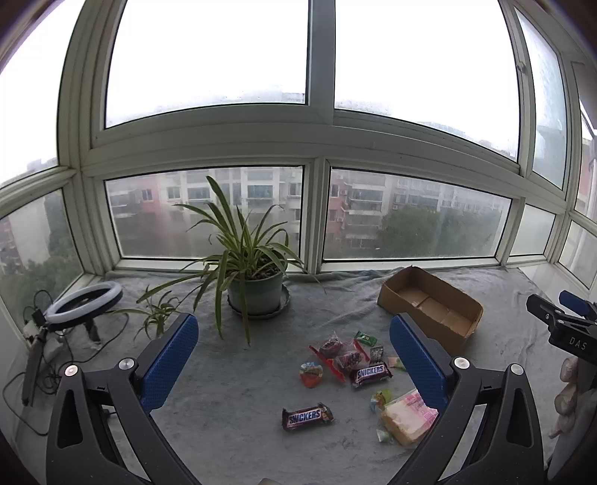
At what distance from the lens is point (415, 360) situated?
8.0 centimetres

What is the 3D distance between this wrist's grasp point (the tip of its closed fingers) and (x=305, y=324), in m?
0.383

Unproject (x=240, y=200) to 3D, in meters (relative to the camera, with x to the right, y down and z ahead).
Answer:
(-0.143, -0.128, 0.595)

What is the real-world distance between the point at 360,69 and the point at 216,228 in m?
0.601

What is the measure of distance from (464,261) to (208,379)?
36.28 inches

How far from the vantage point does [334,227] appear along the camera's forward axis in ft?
2.128

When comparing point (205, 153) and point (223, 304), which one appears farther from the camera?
point (223, 304)

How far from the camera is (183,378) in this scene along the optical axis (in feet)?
1.092

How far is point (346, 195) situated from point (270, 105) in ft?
1.017

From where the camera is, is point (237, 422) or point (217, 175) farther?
point (217, 175)

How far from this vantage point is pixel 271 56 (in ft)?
1.324

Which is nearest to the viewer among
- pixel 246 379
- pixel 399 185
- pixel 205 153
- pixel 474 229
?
pixel 246 379

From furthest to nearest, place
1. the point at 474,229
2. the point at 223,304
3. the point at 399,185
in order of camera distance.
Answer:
the point at 474,229 > the point at 399,185 > the point at 223,304

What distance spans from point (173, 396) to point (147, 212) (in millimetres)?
528

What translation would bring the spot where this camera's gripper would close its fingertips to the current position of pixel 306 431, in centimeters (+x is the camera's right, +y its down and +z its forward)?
(1.9, 24.5, 13.6)

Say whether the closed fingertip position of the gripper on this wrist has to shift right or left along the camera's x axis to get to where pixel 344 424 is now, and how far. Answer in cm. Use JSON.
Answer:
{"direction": "right", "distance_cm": 8.0}

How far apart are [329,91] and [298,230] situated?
0.380 meters

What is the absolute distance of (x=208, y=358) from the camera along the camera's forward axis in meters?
0.385

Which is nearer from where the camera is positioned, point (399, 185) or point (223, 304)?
point (223, 304)

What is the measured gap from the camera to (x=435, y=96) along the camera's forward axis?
0.477 metres

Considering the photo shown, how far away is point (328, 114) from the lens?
0.455m

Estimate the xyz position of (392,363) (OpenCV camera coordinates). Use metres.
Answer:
(0.193, 0.226, 0.379)

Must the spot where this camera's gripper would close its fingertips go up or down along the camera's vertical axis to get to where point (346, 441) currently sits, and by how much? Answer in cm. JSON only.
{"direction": "down", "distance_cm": 25.7}

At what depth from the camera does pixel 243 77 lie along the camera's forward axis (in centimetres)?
42.5

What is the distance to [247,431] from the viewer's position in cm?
26.1

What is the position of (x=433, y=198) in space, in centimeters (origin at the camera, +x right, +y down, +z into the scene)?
(44.2, -15.7, 61.9)

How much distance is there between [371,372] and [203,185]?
1.934 feet
